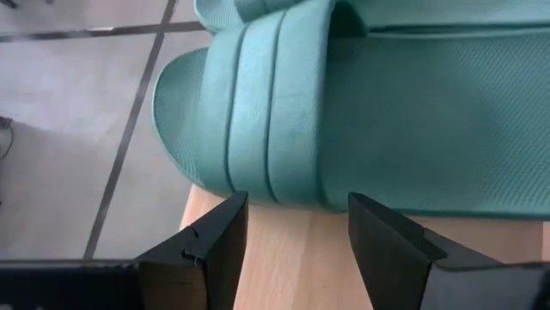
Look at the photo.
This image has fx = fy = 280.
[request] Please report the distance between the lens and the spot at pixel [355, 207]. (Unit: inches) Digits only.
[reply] 3.8
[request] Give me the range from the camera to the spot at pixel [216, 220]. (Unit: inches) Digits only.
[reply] 3.1
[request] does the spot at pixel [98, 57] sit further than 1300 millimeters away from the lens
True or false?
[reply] true
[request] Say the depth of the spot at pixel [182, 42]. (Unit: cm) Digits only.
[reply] 166.7
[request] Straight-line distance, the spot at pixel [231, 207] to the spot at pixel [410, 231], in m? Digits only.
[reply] 0.052
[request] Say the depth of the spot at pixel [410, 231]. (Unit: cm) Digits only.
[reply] 7.2
